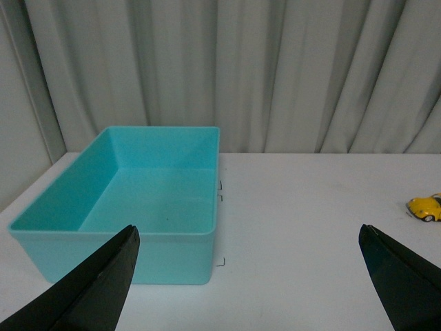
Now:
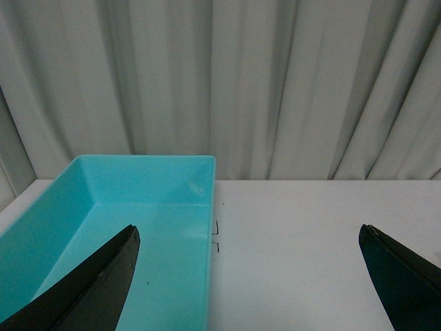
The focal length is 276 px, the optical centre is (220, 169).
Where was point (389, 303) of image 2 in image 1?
on the gripper
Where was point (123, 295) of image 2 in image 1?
on the gripper
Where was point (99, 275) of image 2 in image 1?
on the gripper
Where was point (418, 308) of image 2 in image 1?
on the gripper
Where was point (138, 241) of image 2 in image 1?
on the gripper
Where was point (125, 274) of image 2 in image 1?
on the gripper
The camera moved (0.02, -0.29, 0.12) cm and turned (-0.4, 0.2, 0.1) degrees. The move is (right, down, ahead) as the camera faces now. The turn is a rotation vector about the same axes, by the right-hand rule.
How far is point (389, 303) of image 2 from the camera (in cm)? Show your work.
Match in image 1: it moves with the camera, so can't triangulate
Depth ≈ 8.6 cm
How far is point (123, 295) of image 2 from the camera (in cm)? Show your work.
Match in image 1: it moves with the camera, so can't triangulate
Depth ≈ 8.8 cm
